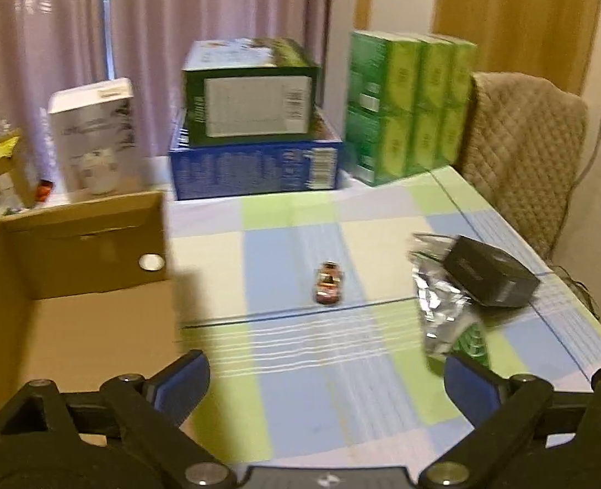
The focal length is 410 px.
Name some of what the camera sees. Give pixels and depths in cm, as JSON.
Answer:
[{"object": "black box", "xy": [490, 272], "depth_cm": 41.2}, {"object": "small red toy car", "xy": [328, 283], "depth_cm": 49.2}, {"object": "silver-and-green foil packet", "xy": [449, 331], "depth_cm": 40.8}, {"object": "white box", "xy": [93, 138], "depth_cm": 56.9}, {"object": "open cardboard box", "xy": [63, 304], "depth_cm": 45.6}]

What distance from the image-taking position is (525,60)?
807 mm

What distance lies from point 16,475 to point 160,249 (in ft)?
1.46

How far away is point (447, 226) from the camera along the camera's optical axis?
0.63 metres

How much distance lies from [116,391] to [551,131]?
3.562 ft

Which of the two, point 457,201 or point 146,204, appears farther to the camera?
point 457,201

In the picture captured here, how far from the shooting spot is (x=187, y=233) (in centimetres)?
59.4

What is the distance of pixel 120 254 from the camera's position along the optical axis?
45.9 centimetres

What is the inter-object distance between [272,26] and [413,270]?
1262 mm

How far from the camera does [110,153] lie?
0.60m

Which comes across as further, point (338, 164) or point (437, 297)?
point (338, 164)

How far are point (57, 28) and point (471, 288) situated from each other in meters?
1.63

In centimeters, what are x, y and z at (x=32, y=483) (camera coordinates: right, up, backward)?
(-4.5, -3.9, -4.8)

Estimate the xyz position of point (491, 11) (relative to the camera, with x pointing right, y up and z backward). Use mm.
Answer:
(408, 514, -726)

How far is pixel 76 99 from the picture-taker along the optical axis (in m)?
0.55

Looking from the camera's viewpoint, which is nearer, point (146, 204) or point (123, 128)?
point (146, 204)

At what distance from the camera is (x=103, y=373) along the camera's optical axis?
384 millimetres

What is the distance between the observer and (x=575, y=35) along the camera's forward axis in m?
0.78
